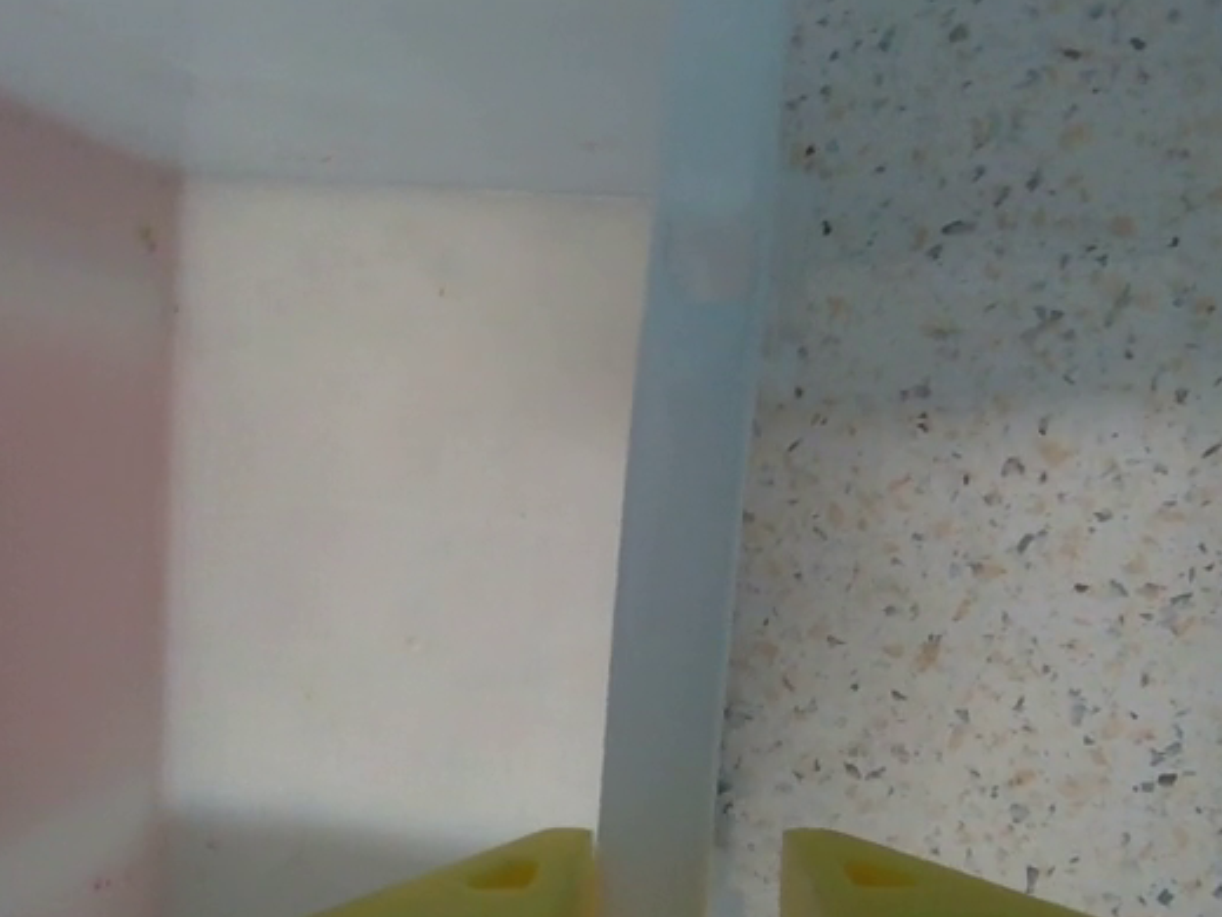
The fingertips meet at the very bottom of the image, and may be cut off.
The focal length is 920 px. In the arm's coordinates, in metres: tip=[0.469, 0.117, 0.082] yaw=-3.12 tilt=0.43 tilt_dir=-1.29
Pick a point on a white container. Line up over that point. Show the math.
White container: pixel (323, 262)
Spot straight below the gripper: (686, 873)
Error right in the image ≈ -0.071 m
Error up in the image ≈ 0.081 m
Image right, in the arm's axes = (cos(yaw), sin(yaw)) = (cos(-3.12), sin(-3.12)) = (-1.000, -0.022)
Image up, in the arm's axes = (-sin(yaw), cos(yaw)) = (0.022, -1.000)
Move = error right * image right + error up * image up = -0.071 * (-1.000, -0.022) + 0.081 * (0.022, -1.000) = (0.073, -0.079) m
New position = tip + move = (0.469, 0.117) + (0.073, -0.079) = (0.542, 0.038) m
Distance to move = sqrt(0.073^2 + (-0.079)^2) = 0.108 m
Lined up before moving (within 0.02 m)? 0.108 >= 0.02, so no
